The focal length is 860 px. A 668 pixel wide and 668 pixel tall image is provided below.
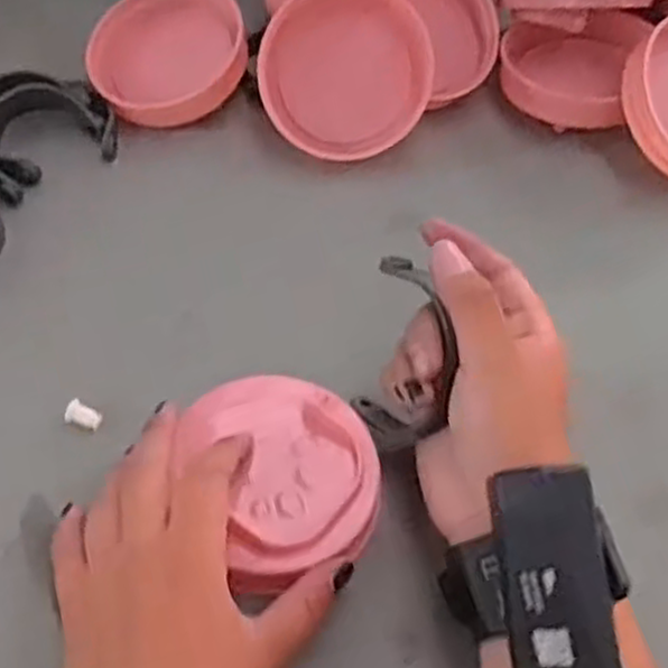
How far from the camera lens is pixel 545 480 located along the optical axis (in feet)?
0.924

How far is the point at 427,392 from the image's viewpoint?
0.348 metres

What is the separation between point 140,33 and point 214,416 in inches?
10.51

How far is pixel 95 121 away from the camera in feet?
1.650

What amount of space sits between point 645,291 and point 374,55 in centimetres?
19.8

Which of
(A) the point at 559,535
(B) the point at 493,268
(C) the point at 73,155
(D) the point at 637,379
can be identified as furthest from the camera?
(C) the point at 73,155

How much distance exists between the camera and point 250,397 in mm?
379

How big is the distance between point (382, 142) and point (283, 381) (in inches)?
7.36

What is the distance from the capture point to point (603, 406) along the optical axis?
0.438 m

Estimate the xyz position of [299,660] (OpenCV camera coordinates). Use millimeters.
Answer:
(-14, 130, 338)

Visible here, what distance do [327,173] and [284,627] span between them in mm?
281

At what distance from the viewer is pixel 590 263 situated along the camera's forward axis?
489 mm

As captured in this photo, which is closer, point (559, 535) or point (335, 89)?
point (559, 535)

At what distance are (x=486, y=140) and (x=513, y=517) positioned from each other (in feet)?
0.996

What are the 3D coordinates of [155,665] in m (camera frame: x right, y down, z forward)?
(-0.061, 0.113, 0.286)

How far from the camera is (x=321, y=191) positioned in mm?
507

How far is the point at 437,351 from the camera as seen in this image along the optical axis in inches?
13.54

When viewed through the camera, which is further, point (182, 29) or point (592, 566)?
point (182, 29)

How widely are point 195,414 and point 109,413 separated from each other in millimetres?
60

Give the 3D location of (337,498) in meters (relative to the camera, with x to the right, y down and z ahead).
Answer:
(0.002, 0.068, 0.354)

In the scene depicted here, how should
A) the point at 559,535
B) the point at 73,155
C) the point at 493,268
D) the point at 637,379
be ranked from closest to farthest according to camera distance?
1. the point at 559,535
2. the point at 493,268
3. the point at 637,379
4. the point at 73,155

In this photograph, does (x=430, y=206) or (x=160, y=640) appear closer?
(x=160, y=640)

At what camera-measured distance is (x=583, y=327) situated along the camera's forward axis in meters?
0.464
